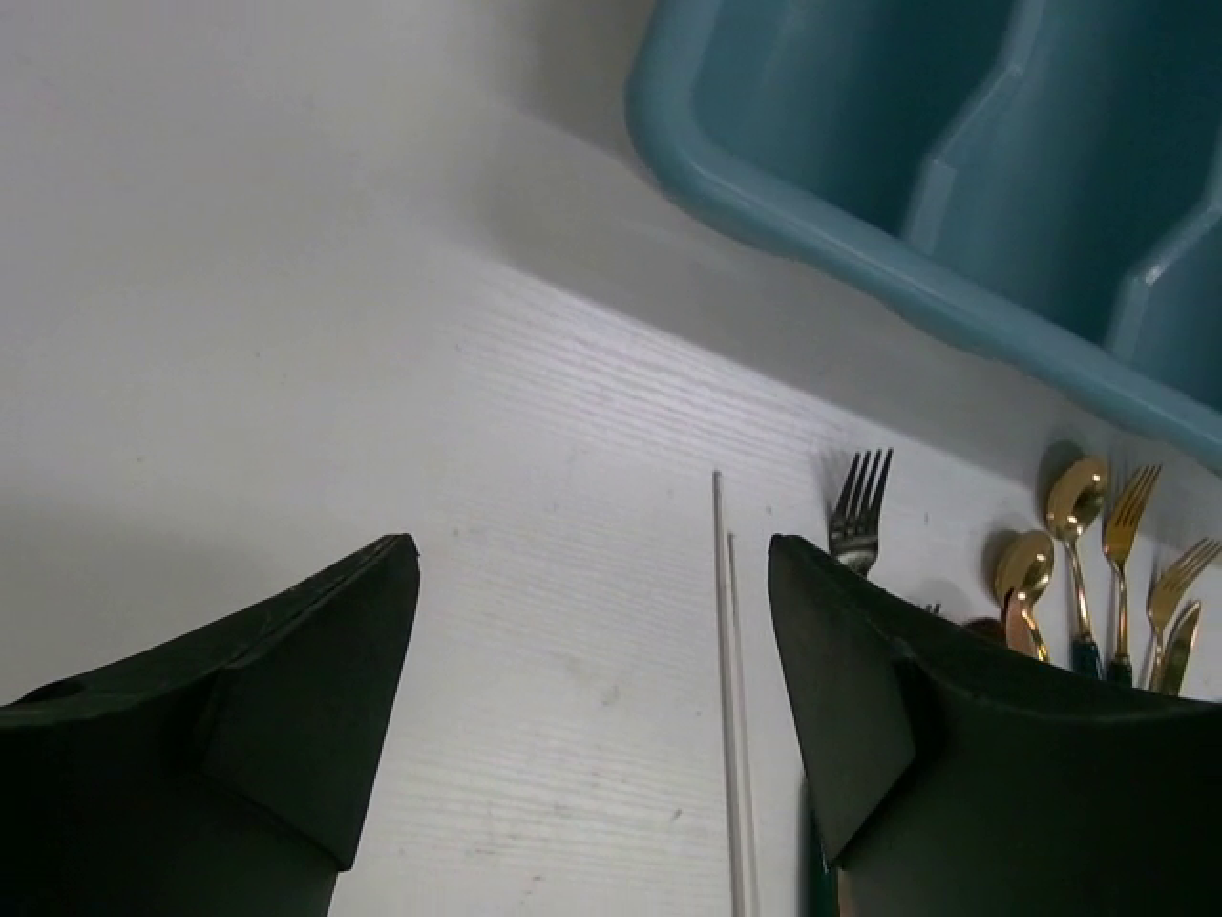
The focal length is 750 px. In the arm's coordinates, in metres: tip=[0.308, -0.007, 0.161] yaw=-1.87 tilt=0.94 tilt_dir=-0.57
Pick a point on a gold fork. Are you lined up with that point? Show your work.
Gold fork: pixel (1127, 514)
Going straight down, the gripper lands at: (472, 513)
Gap right in the picture ≈ 0.361 m
Gap up in the picture ≈ -0.012 m
Picture right, in the arm's axes = (cos(yaw), sin(yaw)) = (cos(-1.87), sin(-1.87)) = (-0.295, -0.956)
Picture up, in the arm's axes = (-sin(yaw), cos(yaw)) = (0.956, -0.295)
Move = gap right * picture right + gap up * picture up = 0.361 * (-0.295, -0.956) + (-0.012) * (0.956, -0.295) = (-0.118, -0.342) m
Goal = tip + move = (0.308, -0.007) + (-0.118, -0.342) = (0.190, -0.349) m
Distance to move = sqrt((-0.118)^2 + (-0.342)^2) = 0.362 m
Lined up (within 0.02 m)? 0.362 >= 0.02, so no
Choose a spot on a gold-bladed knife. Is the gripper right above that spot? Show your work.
Gold-bladed knife: pixel (1180, 640)
Going straight down, the gripper lands at: (472, 513)
Gap right in the picture ≈ 0.411 m
Gap up in the picture ≈ -0.088 m
Picture right, in the arm's axes = (cos(yaw), sin(yaw)) = (cos(-1.87), sin(-1.87)) = (-0.295, -0.956)
Picture up, in the arm's axes = (-sin(yaw), cos(yaw)) = (0.956, -0.295)
Move = gap right * picture right + gap up * picture up = 0.411 * (-0.295, -0.956) + (-0.088) * (0.956, -0.295) = (-0.205, -0.367) m
Goal = tip + move = (0.308, -0.007) + (-0.205, -0.367) = (0.103, -0.374) m
Distance to move = sqrt((-0.205)^2 + (-0.367)^2) = 0.420 m
Lined up (within 0.02 m)? 0.420 >= 0.02, so no
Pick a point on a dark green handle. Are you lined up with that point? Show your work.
Dark green handle: pixel (1083, 654)
Going straight down, the gripper lands at: (472, 513)
Gap right in the picture ≈ 0.330 m
Gap up in the picture ≈ -0.088 m
Picture right, in the arm's axes = (cos(yaw), sin(yaw)) = (cos(-1.87), sin(-1.87)) = (-0.295, -0.956)
Picture up, in the arm's axes = (-sin(yaw), cos(yaw)) = (0.956, -0.295)
Move = gap right * picture right + gap up * picture up = 0.330 * (-0.295, -0.956) + (-0.088) * (0.956, -0.295) = (-0.181, -0.290) m
Goal = tip + move = (0.308, -0.007) + (-0.181, -0.290) = (0.127, -0.297) m
Distance to move = sqrt((-0.181)^2 + (-0.290)^2) = 0.342 m
Lined up (within 0.02 m)? 0.342 >= 0.02, so no
